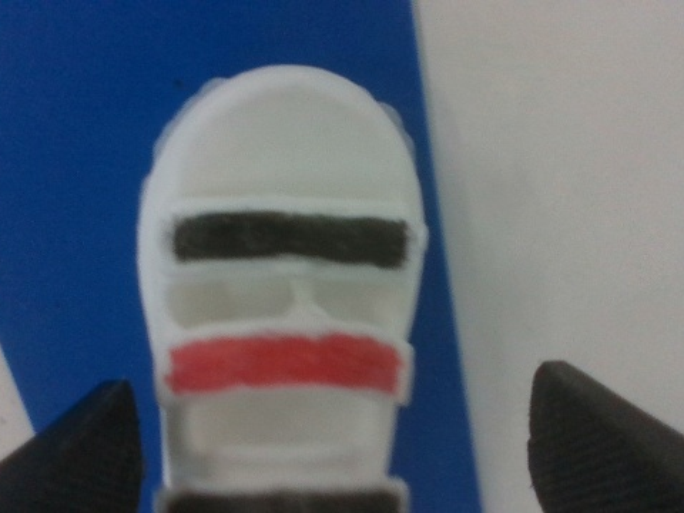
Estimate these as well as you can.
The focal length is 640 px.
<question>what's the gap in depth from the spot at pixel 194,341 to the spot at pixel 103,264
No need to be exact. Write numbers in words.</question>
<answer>Four centimetres.</answer>
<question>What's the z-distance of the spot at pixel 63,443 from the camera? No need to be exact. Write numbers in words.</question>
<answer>Nine centimetres.</answer>
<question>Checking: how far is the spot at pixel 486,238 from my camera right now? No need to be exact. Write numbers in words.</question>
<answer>Fifteen centimetres.</answer>
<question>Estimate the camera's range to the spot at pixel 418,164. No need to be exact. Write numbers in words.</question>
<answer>Fourteen centimetres.</answer>
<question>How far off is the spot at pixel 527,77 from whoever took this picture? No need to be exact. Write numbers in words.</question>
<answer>Fourteen centimetres.</answer>
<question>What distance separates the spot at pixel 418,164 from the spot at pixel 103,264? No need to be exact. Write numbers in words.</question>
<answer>Seven centimetres.</answer>
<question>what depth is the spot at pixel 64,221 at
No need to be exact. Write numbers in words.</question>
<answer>Fourteen centimetres.</answer>
